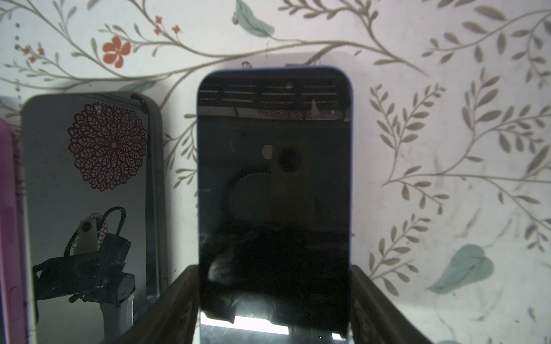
Input: I need to know whether the black phone at (274, 117) is less than 32 millimetres from the hand's fingertips.
Output: nope
